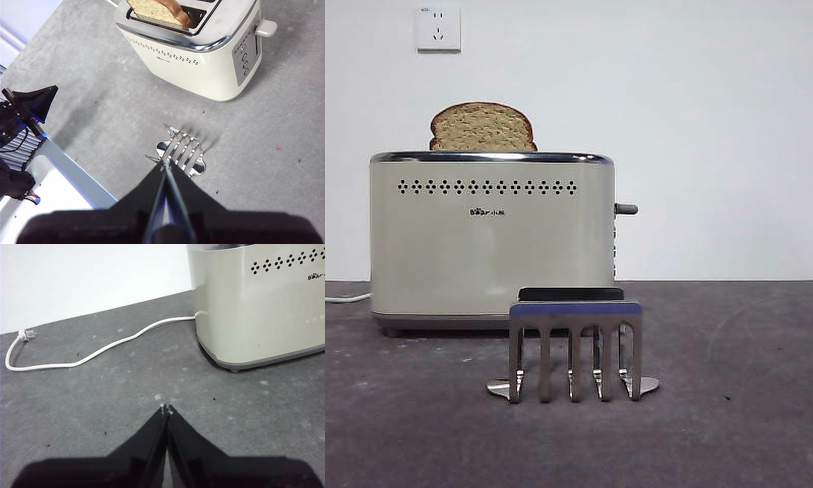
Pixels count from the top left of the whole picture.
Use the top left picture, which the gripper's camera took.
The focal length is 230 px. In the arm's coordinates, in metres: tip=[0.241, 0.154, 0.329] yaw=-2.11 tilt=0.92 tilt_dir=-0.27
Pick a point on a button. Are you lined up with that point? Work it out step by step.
Button: at (245, 57)
Going straight down, the gripper lands at: (225, 225)
Gap right in the image ≈ 0.070 m
Gap up in the image ≈ 0.242 m
Image right, in the arm's axes = (cos(yaw), sin(yaw)) = (cos(-2.11), sin(-2.11)) = (-0.513, -0.858)
Image up, in the arm's axes = (-sin(yaw), cos(yaw)) = (0.858, -0.513)
Move = gap right * image right + gap up * image up = 0.070 * (-0.513, -0.858) + 0.242 * (0.858, -0.513) = (0.172, -0.184) m
New position = tip + move = (0.241, 0.154) + (0.172, -0.184) = (0.413, -0.030) m
Distance to move = sqrt(0.172^2 + (-0.184)^2) = 0.252 m
Lined up (within 0.02 m)? 0.252 >= 0.02, so no
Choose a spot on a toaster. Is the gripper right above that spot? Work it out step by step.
Toaster: at (195, 53)
Going straight down, the gripper lands at: (225, 225)
Gap right in the image ≈ -0.002 m
Gap up in the image ≈ 0.217 m
Image right, in the arm's axes = (cos(yaw), sin(yaw)) = (cos(-2.11), sin(-2.11)) = (-0.513, -0.858)
Image up, in the arm's axes = (-sin(yaw), cos(yaw)) = (0.858, -0.513)
Move = gap right * image right + gap up * image up = -0.002 * (-0.513, -0.858) + 0.217 * (0.858, -0.513) = (0.187, -0.110) m
New position = tip + move = (0.241, 0.154) + (0.187, -0.110) = (0.428, 0.044) m
Distance to move = sqrt(0.187^2 + (-0.110)^2) = 0.217 m
Lined up (within 0.02 m)? 0.217 >= 0.02, so no
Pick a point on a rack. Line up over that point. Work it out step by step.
Rack: at (182, 152)
Going straight down, the gripper lands at: (225, 225)
Gap right in the image ≈ -0.070 m
Gap up in the image ≈ 0.134 m
Image right, in the arm's axes = (cos(yaw), sin(yaw)) = (cos(-2.11), sin(-2.11)) = (-0.513, -0.858)
Image up, in the arm's axes = (-sin(yaw), cos(yaw)) = (0.858, -0.513)
Move = gap right * image right + gap up * image up = -0.070 * (-0.513, -0.858) + 0.134 * (0.858, -0.513) = (0.151, -0.009) m
New position = tip + move = (0.241, 0.154) + (0.151, -0.009) = (0.392, 0.145) m
Distance to move = sqrt(0.151^2 + (-0.009)^2) = 0.151 m
Lined up before moving (within 0.02 m)? 0.151 >= 0.02, so no
